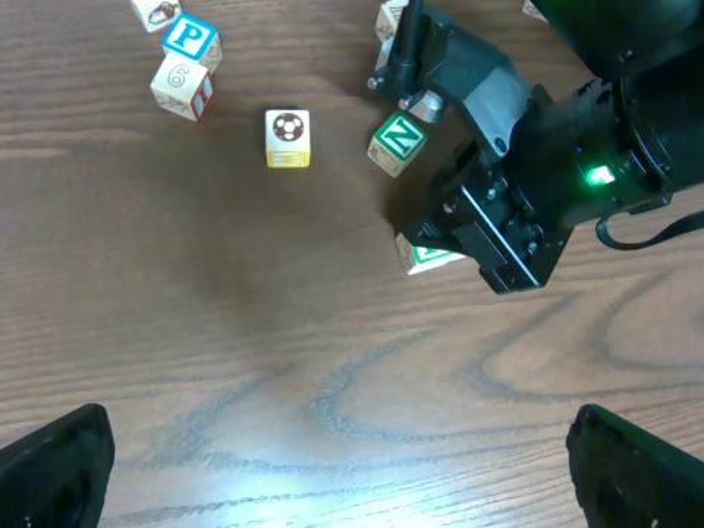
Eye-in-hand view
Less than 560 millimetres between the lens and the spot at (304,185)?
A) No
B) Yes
B
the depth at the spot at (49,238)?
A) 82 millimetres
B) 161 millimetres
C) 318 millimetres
C
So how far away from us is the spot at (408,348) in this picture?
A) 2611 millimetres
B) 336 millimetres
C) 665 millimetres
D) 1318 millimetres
B
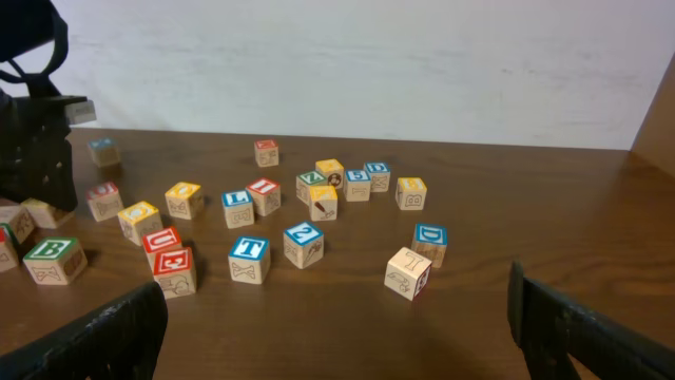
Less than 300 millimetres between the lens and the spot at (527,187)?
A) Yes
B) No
B
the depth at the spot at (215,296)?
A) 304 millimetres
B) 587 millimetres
A
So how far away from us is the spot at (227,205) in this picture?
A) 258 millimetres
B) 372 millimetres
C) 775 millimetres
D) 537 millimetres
B
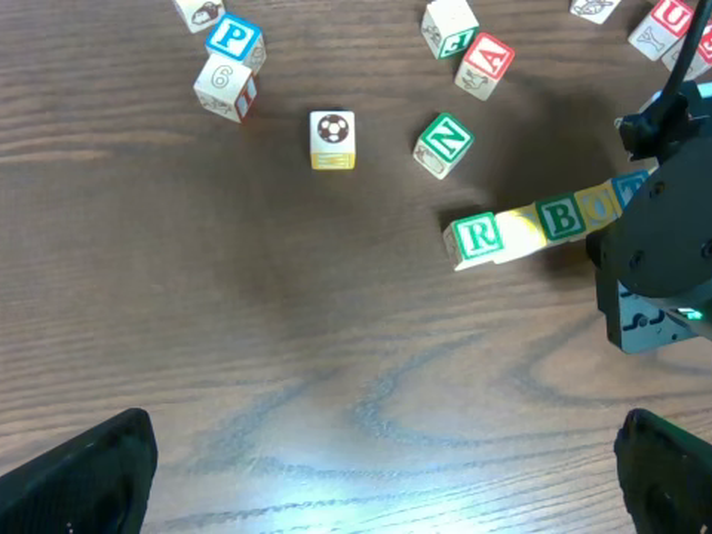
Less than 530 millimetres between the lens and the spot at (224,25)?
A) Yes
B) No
A
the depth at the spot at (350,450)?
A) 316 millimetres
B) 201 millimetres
A
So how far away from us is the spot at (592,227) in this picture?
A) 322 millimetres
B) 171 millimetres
A
